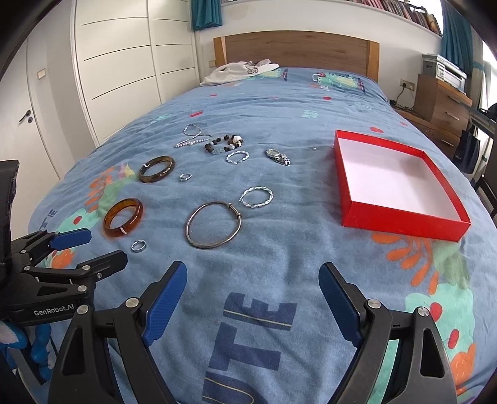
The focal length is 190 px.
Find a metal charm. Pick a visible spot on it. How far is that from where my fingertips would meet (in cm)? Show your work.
Where the fingertips would meet: pixel (254, 264), depth ≈ 12.9 cm
Metal charm: pixel (259, 205), depth ≈ 23.1 cm
Ahead = object depth − fingertip depth = 23.1 − 12.9 = 10.2 cm
Right of the fingertips ≈ 0.7 cm
Down from the fingertips ≈ -4.4 cm
Distance = √(ahead² + right² + down²) = √(10.2² + 0.7² + (-4.4)²) = 11.1 cm
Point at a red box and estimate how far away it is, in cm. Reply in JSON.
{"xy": [392, 188], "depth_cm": 24.0}
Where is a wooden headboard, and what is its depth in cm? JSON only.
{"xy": [297, 52], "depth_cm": 123.6}
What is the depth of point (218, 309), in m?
0.152
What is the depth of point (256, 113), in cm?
48.4
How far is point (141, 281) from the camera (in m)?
0.170
